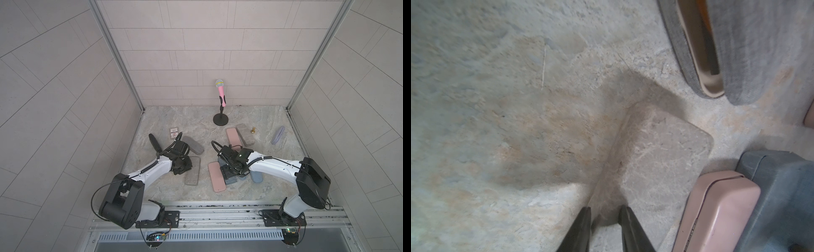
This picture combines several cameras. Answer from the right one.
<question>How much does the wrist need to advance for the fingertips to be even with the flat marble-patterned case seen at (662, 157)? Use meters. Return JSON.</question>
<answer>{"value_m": 0.012}</answer>
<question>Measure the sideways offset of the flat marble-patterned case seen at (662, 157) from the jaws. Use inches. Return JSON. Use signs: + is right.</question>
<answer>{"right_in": 1.4}</answer>
